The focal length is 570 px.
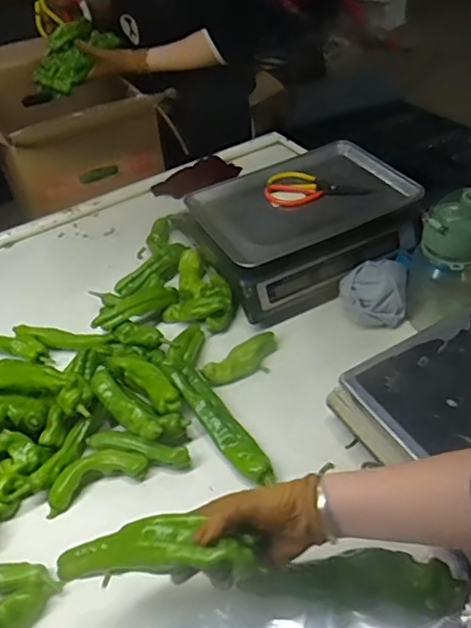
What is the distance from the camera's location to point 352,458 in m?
0.700

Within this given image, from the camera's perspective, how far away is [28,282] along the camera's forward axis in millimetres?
1043

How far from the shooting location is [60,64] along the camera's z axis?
110.9 cm

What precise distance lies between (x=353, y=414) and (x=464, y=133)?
2.944 ft

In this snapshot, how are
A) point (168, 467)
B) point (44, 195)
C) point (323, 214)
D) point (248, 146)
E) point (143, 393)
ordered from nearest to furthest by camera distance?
1. point (168, 467)
2. point (143, 393)
3. point (323, 214)
4. point (44, 195)
5. point (248, 146)

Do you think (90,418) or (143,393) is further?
(143,393)

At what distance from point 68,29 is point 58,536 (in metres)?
0.962

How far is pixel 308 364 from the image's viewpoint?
0.824 metres

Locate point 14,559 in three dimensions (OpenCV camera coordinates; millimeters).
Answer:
(-250, 279, 657)

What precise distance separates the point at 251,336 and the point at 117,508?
1.018ft

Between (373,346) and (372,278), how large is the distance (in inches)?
3.97

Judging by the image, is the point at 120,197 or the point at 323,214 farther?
the point at 120,197

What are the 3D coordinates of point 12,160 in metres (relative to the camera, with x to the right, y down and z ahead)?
(-0.434, -0.299, 1.115)

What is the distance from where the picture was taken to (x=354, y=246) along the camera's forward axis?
87.8 centimetres

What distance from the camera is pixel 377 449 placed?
643 millimetres

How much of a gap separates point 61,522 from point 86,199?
0.719m

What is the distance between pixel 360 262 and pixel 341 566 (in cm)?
45.8

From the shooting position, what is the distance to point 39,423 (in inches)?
29.19

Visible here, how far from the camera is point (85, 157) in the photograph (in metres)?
1.149

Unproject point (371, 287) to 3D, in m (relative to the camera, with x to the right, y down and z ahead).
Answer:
(0.199, -0.039, 0.825)

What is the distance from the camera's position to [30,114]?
1402 mm

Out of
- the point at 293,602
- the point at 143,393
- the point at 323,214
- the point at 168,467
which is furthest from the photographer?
the point at 323,214

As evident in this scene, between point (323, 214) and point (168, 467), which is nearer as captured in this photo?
point (168, 467)
